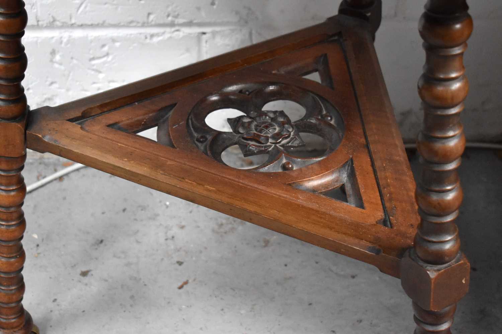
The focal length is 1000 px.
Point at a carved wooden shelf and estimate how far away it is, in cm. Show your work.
Position in the image: (261, 133)
Edges: (32, 112), (406, 163)
Apparent span = √((406 - 32)² + (163 - 112)²) = 377 px
Real span ≈ 43.9 cm
Depth = focal length × real span / apparent span = 1000 × 43.9 / 377 = 116.4 cm
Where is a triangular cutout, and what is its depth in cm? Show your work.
Position in the image: (311, 70)
Edges: (274, 71), (331, 72)
Apparent span = √((331 - 274)² + (72 - 71)²) = 57 px
Real span ≈ 7.3 cm
Depth = focal length × real span / apparent span = 1000 × 7.3 / 57 = 128.1 cm
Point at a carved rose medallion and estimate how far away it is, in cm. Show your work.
Position in the image: (264, 131)
Edges: (232, 130), (299, 134)
Apparent span = √((299 - 232)² + (134 - 130)²) = 67 px
Real span ≈ 8.1 cm
Depth = focal length × real span / apparent span = 1000 × 8.1 / 67 = 120.9 cm
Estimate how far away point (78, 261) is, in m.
1.40
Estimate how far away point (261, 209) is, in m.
1.08
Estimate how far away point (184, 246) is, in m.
1.43
